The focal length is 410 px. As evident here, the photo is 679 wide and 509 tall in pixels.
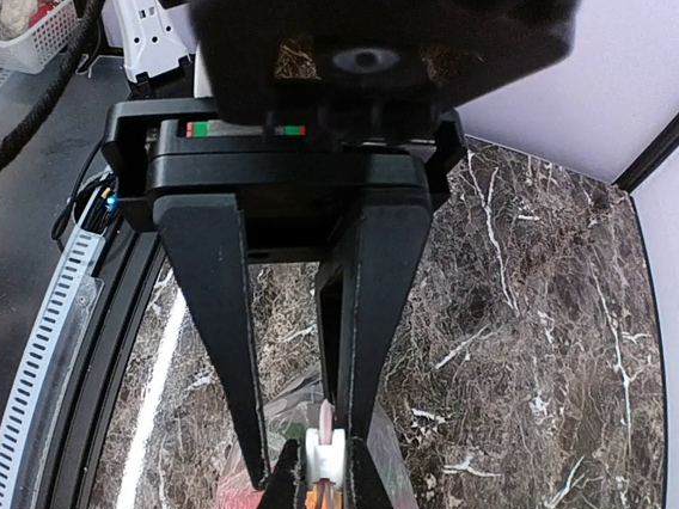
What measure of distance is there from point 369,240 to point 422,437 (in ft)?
1.183

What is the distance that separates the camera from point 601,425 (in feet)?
1.372

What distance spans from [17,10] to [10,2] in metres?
0.033

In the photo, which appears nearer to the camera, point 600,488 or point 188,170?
point 188,170

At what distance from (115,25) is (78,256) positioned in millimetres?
415

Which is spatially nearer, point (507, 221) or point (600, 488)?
point (600, 488)

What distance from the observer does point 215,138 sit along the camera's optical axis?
91 millimetres

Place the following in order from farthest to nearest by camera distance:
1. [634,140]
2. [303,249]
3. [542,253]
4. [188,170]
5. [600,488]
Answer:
[634,140], [542,253], [600,488], [303,249], [188,170]

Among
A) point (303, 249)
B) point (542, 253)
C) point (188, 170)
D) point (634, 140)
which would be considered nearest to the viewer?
point (188, 170)

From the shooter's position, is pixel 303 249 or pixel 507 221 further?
pixel 507 221

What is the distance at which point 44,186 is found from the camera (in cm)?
44.4

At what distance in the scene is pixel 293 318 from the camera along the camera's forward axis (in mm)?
427

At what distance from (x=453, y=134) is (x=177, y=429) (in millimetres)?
372

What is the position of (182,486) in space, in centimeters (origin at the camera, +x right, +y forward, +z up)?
(-14.8, 32.9, -22.3)

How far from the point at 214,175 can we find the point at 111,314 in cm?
38.3

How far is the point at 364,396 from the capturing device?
0.333 ft

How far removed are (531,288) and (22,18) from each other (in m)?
0.958

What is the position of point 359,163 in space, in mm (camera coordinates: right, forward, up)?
(5, 96, 22)

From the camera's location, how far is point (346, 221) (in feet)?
0.344

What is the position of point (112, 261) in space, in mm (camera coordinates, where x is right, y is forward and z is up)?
(-258, 419, -8)

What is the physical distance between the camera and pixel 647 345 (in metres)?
0.483

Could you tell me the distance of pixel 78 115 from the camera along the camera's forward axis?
508 mm

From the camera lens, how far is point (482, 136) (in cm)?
65.8
